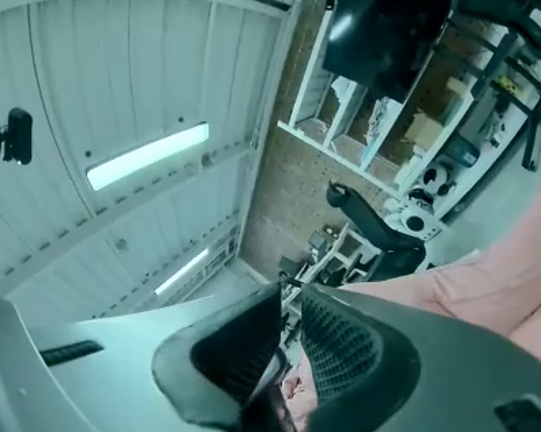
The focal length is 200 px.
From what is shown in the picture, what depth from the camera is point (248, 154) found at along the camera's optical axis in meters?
3.560

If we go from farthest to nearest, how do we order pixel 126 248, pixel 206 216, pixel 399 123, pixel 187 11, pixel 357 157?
1. pixel 206 216
2. pixel 126 248
3. pixel 357 157
4. pixel 399 123
5. pixel 187 11

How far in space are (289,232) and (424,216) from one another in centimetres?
272.9

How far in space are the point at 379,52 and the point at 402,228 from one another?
1.905 metres

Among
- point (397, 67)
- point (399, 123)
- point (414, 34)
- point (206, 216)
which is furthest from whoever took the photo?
point (206, 216)

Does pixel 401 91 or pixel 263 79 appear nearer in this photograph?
pixel 401 91

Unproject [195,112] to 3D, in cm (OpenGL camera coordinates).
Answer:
(-91.7, 120.2, -220.5)

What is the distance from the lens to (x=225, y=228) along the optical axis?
480.3 centimetres

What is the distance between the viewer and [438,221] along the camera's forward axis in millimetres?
1584

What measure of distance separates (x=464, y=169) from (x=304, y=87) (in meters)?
1.710

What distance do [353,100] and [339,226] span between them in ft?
6.745

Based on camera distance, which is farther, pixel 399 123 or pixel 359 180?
pixel 359 180

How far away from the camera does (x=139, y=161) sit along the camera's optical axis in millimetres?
1642

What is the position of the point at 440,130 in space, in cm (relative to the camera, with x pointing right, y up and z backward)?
(134.1, 64.8, -120.7)

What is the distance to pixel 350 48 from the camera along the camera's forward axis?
113.6 cm

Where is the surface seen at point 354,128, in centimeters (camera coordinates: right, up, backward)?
(101.2, 104.1, -219.2)

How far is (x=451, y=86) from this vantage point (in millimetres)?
1051

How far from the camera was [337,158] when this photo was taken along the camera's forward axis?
190.2cm

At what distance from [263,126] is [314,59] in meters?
1.526

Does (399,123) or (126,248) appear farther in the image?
(126,248)

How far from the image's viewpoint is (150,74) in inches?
58.34

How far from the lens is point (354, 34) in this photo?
1.045m

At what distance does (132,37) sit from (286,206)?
3.252 metres
